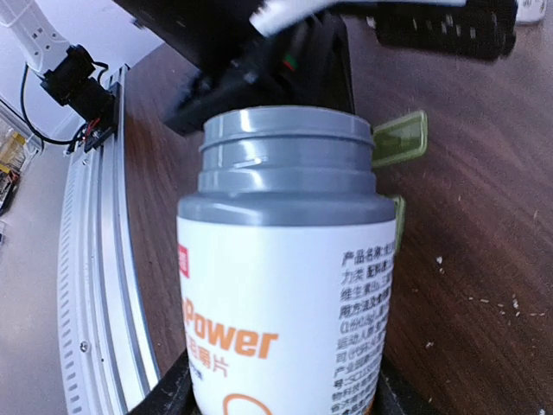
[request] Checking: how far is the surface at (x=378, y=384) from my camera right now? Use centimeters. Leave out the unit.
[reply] 7
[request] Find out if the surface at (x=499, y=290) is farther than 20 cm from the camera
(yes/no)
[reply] No
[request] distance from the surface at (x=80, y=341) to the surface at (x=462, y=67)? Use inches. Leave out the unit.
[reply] 16
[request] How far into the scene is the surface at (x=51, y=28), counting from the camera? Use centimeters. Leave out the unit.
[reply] 26
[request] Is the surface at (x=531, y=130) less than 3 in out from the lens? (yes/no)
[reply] No
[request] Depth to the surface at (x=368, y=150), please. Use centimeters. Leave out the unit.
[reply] 6
